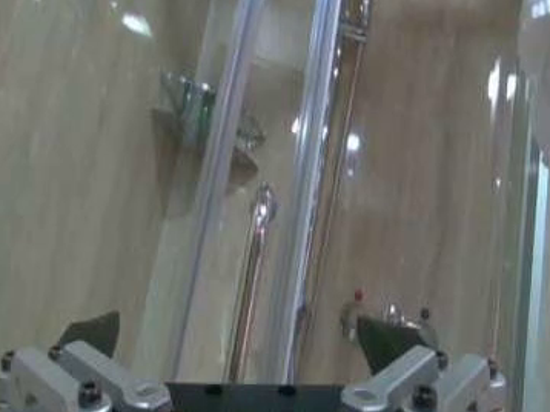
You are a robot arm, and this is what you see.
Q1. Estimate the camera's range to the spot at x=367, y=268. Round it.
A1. From where the picture was taken, the spot at x=367, y=268 is about 119 centimetres away.

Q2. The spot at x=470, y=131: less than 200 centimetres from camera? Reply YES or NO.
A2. YES

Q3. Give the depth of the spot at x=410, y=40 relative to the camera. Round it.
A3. From the viewpoint of this photo, the spot at x=410, y=40 is 128 centimetres away.

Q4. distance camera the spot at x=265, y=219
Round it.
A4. The camera is separated from the spot at x=265, y=219 by 41 centimetres.

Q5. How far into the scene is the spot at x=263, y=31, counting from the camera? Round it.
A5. The depth of the spot at x=263, y=31 is 44 centimetres.

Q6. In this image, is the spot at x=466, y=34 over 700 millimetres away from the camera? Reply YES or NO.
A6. YES

